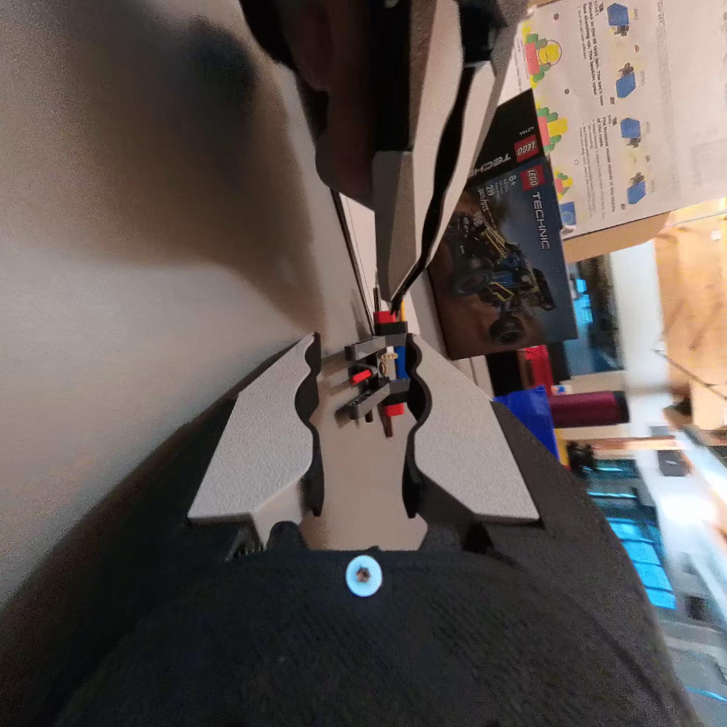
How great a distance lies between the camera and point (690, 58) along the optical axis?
0.394m

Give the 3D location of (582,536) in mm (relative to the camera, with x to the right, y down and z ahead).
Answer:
(42, 33, 59)

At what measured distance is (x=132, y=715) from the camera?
37 millimetres

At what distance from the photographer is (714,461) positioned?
4.044 metres

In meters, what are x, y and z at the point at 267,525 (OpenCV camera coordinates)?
(-0.020, 0.034, 0.065)

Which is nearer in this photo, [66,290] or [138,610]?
[138,610]

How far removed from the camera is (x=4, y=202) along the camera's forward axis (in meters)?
0.072

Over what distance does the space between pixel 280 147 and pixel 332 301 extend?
8.7cm

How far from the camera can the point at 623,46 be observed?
38.8 cm

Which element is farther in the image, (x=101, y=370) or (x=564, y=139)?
(x=564, y=139)

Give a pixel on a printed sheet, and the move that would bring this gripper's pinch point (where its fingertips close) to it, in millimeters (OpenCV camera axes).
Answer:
(609, 98), offset (320, -330, 244)

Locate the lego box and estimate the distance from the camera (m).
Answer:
(507,255), 0.341 m

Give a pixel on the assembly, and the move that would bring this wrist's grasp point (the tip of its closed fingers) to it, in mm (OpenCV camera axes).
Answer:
[365, 403], offset (1, 37, 20)

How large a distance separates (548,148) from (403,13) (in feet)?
1.446

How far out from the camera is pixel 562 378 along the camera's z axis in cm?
255.9

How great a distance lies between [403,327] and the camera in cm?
20.4

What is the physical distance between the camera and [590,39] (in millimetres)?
387

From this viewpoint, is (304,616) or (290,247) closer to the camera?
(304,616)

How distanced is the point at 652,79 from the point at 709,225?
6.325m

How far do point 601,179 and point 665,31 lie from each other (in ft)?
0.610

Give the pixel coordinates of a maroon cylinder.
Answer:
[586, 409]
